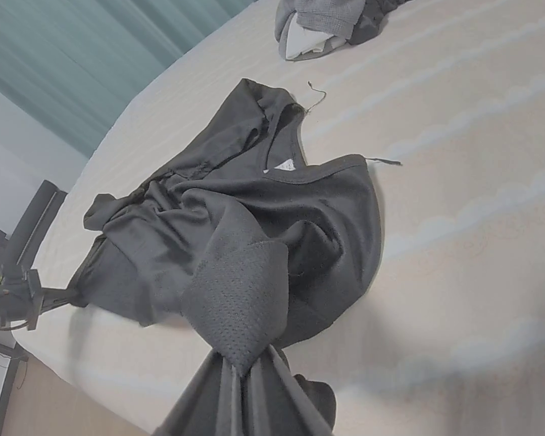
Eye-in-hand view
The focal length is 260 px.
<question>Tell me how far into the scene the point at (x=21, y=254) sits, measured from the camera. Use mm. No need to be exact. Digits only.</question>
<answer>1585</answer>
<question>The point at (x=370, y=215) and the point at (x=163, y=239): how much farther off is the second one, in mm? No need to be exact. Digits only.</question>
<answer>103</answer>
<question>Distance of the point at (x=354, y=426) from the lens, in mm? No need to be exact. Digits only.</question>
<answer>122</answer>
